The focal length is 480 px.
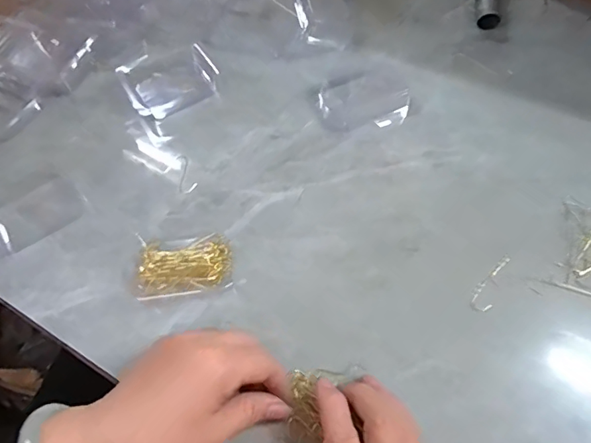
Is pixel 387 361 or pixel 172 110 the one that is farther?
pixel 172 110

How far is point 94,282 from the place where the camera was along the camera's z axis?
38.3cm

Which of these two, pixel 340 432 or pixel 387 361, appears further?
pixel 387 361

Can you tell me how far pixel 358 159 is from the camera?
435 millimetres

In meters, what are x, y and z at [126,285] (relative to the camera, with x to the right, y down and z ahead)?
(-0.132, 0.050, 0.378)

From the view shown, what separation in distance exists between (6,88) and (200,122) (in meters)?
0.21

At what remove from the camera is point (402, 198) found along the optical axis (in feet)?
1.35

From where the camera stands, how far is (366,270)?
0.38m

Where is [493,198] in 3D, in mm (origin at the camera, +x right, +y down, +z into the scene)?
(169, -20, 408)

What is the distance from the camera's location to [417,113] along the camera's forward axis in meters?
0.46

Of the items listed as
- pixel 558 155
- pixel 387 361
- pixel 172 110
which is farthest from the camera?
pixel 172 110

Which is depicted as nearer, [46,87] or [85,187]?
[85,187]

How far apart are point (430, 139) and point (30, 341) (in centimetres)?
62.0

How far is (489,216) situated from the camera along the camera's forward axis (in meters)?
0.40

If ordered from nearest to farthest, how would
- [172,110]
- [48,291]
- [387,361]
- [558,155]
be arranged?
1. [387,361]
2. [48,291]
3. [558,155]
4. [172,110]

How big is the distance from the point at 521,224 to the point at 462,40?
0.746 feet

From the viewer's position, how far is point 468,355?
0.34m

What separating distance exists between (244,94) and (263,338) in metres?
0.25

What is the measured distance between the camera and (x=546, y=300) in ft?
1.17

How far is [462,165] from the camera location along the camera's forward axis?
1.400 feet

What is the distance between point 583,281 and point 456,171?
131 millimetres

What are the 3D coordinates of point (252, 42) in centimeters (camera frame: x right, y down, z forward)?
(-4.6, -19.6, 52.3)

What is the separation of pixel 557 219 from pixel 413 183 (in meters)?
0.12
